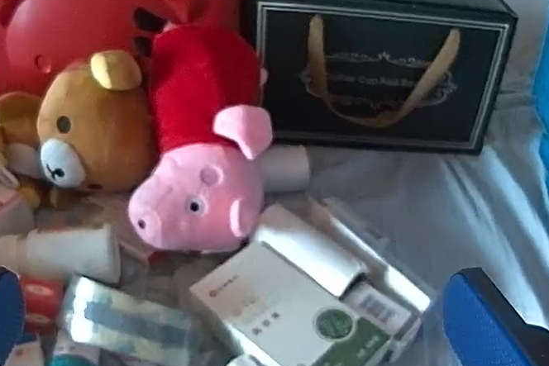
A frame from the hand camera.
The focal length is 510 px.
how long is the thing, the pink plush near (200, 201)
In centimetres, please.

Approximately 19.0 cm.

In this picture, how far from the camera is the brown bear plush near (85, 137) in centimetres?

Approximately 41.7 cm.

